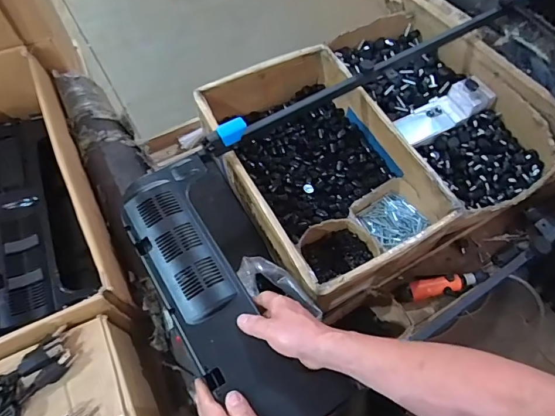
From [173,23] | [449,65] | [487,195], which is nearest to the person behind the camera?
[487,195]

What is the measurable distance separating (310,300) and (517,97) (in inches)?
29.05

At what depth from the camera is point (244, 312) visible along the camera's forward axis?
623mm

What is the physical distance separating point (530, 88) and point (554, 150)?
0.165 m

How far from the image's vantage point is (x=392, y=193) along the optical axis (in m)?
0.951

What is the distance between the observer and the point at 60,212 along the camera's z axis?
799 millimetres

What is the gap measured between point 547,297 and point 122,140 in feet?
5.108

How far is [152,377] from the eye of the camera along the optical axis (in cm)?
70.6

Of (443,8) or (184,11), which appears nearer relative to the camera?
(443,8)

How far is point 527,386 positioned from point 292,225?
568mm

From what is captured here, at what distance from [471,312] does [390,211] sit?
0.722 m

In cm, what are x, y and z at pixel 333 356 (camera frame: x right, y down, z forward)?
(7.1, 18.5, 51.0)

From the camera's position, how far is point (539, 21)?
101.6 cm

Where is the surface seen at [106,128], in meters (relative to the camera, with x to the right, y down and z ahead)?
(-0.340, -0.159, 0.842)

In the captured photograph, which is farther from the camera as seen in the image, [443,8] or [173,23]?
[173,23]

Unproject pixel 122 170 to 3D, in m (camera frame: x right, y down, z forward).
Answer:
(-0.289, -0.071, 0.792)

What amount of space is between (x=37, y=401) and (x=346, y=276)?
478 millimetres

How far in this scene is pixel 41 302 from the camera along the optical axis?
714 mm

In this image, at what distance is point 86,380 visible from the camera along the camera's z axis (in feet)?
1.914

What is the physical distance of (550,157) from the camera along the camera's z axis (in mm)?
916

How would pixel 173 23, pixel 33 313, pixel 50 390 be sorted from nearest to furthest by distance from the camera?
pixel 50 390 → pixel 33 313 → pixel 173 23

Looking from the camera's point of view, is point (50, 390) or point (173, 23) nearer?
point (50, 390)

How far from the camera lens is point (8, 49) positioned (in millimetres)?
899
